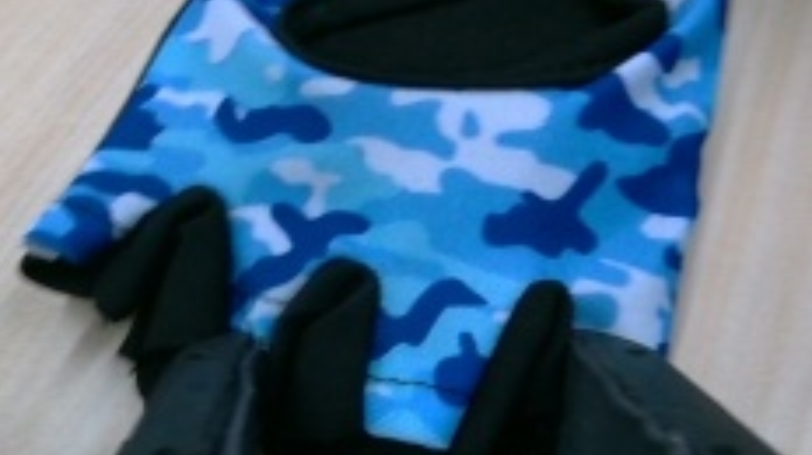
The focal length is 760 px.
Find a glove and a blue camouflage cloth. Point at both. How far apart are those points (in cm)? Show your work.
Glove: pixel (383, 187), depth ≈ 12.3 cm
Blue camouflage cloth: pixel (488, 190), depth ≈ 12.2 cm
Gap across the image ≈ 1.7 cm
Depth gap = 12.3 − 12.2 = 0.1 cm
Straight-line distance = √(gap across the image² + depth gap²) = √(1.7² + 0.1²) = 1.7 cm
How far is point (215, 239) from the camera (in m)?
0.11
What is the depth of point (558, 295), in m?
0.10
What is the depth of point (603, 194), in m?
0.12
